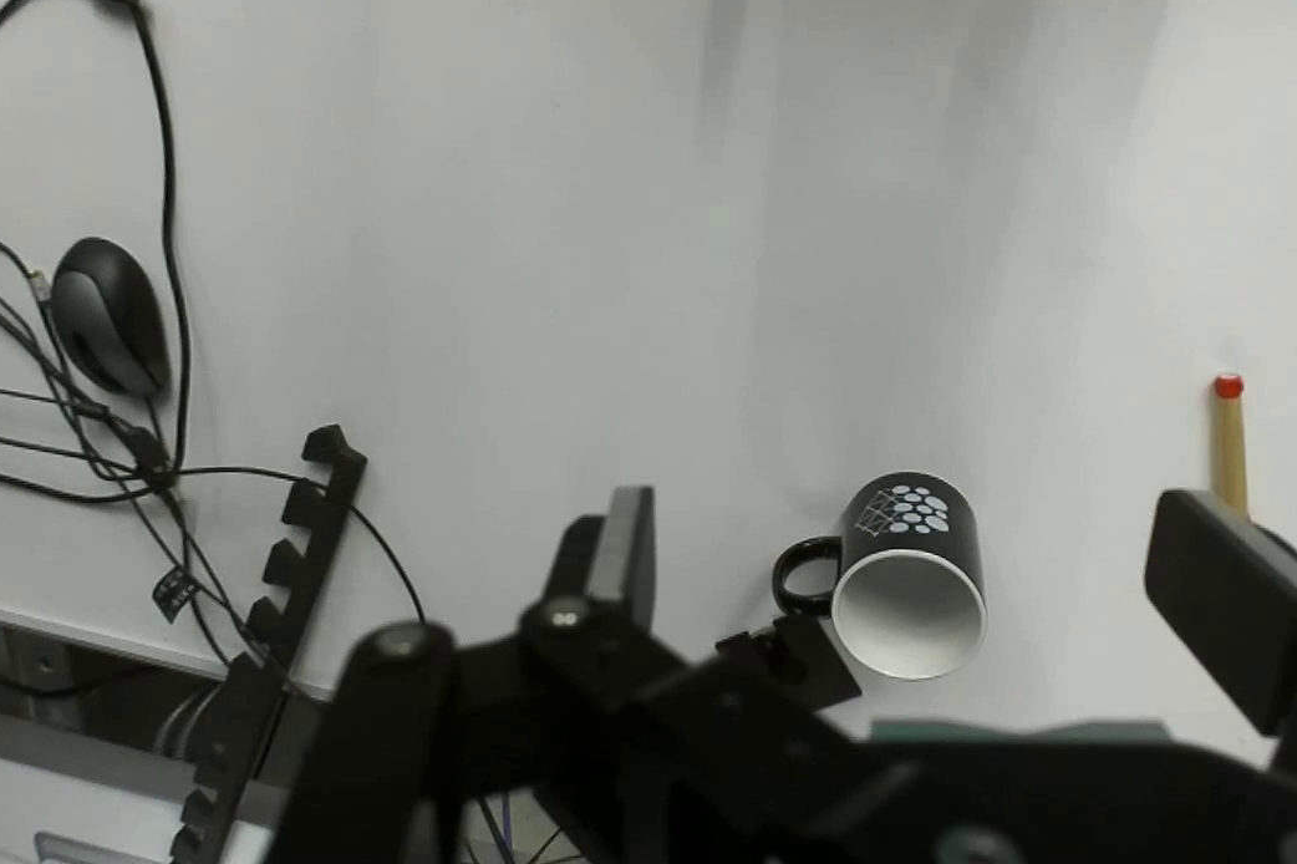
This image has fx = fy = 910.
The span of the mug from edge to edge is 4.1 in.
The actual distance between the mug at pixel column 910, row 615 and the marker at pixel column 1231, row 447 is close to 8.2 in.
